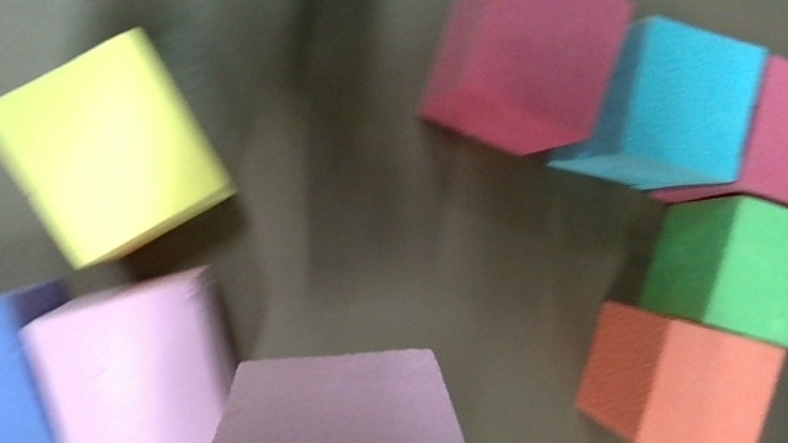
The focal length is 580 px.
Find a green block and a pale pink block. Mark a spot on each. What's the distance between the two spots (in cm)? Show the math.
Green block: at (744, 264), depth ≈ 25.8 cm
Pale pink block: at (131, 363), depth ≈ 20.9 cm
Difference in the image plane ≈ 25.9 cm
Depth difference = 25.8 - 20.9 = 4.9 cm
Distance = √(difference in the image plane² + depth difference²) = √(25.9² + 4.9²) = 26.4 cm
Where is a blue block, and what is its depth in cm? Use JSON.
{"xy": [677, 108], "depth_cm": 24.1}
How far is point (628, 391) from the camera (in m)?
0.272
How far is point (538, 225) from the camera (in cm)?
30.0
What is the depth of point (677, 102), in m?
0.241
